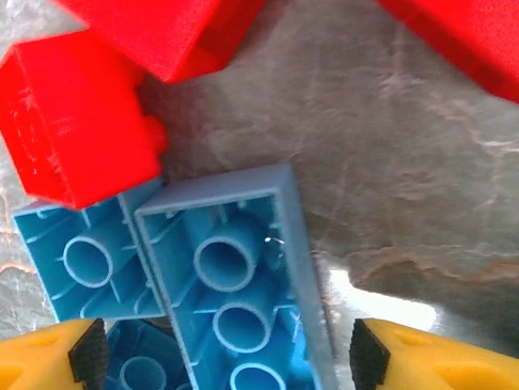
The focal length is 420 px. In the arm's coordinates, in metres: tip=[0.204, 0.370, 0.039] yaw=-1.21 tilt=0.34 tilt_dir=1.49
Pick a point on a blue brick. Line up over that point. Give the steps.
Blue brick: at (238, 290)
Where the gripper would land: (229, 333)
Offset right in the picture ≈ 0.000 m
Offset up in the picture ≈ 0.009 m
Picture right, in the arm's axes = (cos(yaw), sin(yaw)) = (cos(-1.21), sin(-1.21)) = (0.353, -0.936)
Picture up, in the arm's axes = (-sin(yaw), cos(yaw)) = (0.936, 0.353)
Move = offset right * picture right + offset up * picture up = 0.000 * (0.353, -0.936) + 0.009 * (0.936, 0.353) = (0.008, 0.003) m
New position = tip + move = (0.204, 0.370) + (0.008, 0.003) = (0.212, 0.373) m
Length of the move = sqrt(0.008^2 + 0.003^2) = 0.009 m
Lined up to begin with (within 0.02 m)? 0.009 < 0.02, so yes
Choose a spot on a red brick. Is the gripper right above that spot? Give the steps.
Red brick: at (78, 131)
Where the gripper would land: (229, 333)
Offset right in the picture ≈ -0.027 m
Offset up in the picture ≈ 0.047 m
Picture right, in the arm's axes = (cos(yaw), sin(yaw)) = (cos(-1.21), sin(-1.21)) = (0.353, -0.936)
Picture up, in the arm's axes = (-sin(yaw), cos(yaw)) = (0.936, 0.353)
Move = offset right * picture right + offset up * picture up = -0.027 * (0.353, -0.936) + 0.047 * (0.936, 0.353) = (0.034, 0.042) m
New position = tip + move = (0.204, 0.370) + (0.034, 0.042) = (0.238, 0.412) m
Length of the move = sqrt(0.034^2 + 0.042^2) = 0.054 m
Lined up (within 0.02 m)? 0.054 >= 0.02, so no
